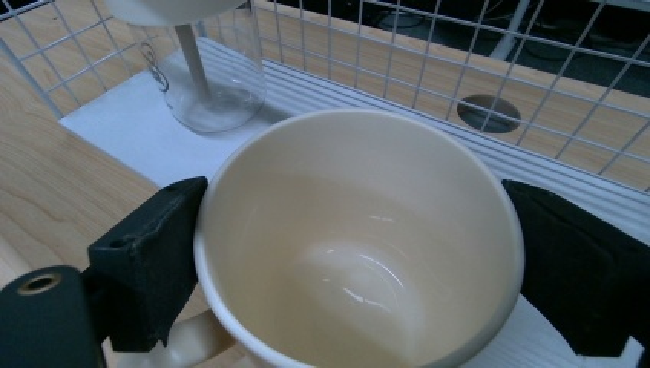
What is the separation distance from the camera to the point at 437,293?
0.360ft

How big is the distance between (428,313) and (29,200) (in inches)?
10.57

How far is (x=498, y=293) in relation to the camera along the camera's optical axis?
0.08 m

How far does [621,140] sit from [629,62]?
4.32 inches

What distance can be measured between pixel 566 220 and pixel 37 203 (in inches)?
11.61

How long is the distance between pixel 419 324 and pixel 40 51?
29.4 centimetres

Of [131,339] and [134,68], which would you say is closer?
[131,339]

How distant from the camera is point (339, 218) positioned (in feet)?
0.45

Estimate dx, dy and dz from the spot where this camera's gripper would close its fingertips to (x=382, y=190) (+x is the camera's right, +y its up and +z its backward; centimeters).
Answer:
(1.3, 0.6, -1.3)

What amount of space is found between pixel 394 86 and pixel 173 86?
17.8 cm

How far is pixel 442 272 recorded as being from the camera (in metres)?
0.11

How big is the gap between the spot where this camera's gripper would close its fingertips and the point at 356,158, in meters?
0.02

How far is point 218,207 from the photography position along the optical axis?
9.2 centimetres

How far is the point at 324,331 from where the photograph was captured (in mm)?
116

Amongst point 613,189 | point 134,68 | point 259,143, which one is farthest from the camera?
point 134,68

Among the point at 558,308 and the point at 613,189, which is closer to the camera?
the point at 558,308

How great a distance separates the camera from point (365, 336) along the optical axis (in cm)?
11.5

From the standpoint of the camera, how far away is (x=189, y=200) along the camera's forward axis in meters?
0.08

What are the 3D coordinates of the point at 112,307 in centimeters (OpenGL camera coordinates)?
(-4.2, -2.4, -6.5)

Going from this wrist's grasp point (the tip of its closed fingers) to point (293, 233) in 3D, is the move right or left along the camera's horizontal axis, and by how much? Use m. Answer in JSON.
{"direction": "left", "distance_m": 0.021}

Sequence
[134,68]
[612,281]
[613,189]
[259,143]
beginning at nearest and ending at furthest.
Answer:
1. [612,281]
2. [259,143]
3. [613,189]
4. [134,68]

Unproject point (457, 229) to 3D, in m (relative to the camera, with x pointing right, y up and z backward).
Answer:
(0.041, -0.014, -0.102)

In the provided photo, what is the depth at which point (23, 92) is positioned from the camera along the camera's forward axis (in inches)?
12.12

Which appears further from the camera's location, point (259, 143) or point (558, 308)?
point (259, 143)

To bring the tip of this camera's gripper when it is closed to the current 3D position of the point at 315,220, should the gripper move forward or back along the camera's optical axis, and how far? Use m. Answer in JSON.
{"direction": "forward", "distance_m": 0.022}

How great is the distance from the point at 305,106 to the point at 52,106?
0.19 m

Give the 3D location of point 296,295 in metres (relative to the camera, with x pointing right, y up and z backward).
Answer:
(-0.010, -0.042, -0.127)
